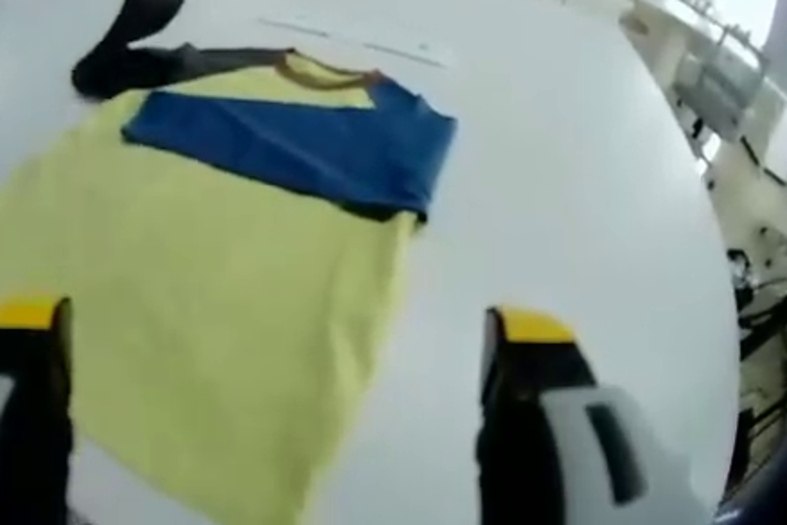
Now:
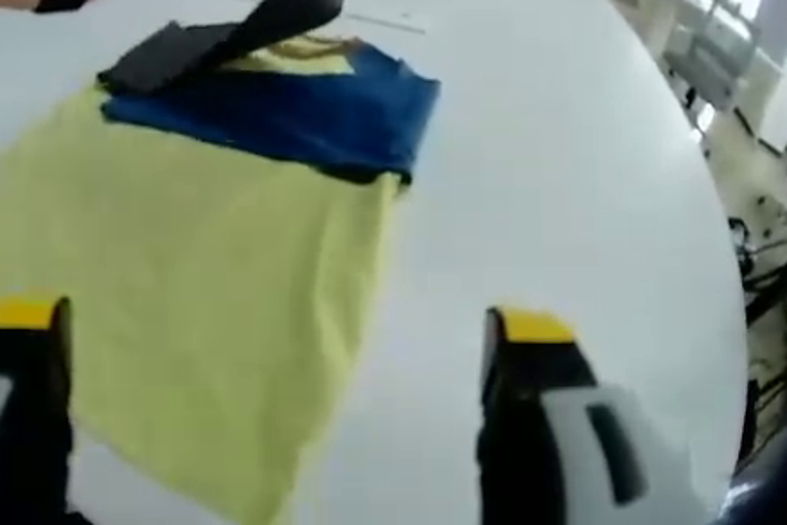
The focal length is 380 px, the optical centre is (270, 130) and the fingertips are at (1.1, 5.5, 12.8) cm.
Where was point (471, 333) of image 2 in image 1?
[473, 339]
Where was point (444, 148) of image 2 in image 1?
[459, 183]
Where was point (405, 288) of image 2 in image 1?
[417, 324]
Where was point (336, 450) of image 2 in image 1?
[347, 475]
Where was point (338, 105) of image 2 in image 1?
[357, 139]
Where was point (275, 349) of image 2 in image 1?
[289, 377]
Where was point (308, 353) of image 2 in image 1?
[321, 381]
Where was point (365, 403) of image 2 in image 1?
[377, 433]
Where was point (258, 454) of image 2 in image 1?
[270, 474]
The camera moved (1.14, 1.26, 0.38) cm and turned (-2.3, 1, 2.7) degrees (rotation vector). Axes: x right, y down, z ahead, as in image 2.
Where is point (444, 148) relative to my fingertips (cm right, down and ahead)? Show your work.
Same point in image 1: (459, 183)
Lens distortion: too large to triangulate
Depth by eye ≈ 28.9 cm
Right of the camera ≈ 14.3 cm
Down from the camera ≈ 1.5 cm
Offset = (right, down, depth) - fingertips = (14.3, 1.5, 28.9) - (1.1, 5.5, 12.8) = (13.2, -4.0, 16.1) cm
Between the fingers? no
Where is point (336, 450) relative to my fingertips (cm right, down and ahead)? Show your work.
Same point in image 1: (347, 475)
Lens distortion: too large to triangulate
Depth by eye ≈ 13.6 cm
Right of the camera ≈ 3.3 cm
Down from the camera ≈ 15.9 cm
Offset = (right, down, depth) - fingertips = (3.3, 15.9, 13.6) - (1.1, 5.5, 12.8) = (2.2, 10.4, 0.8) cm
Between the fingers? no
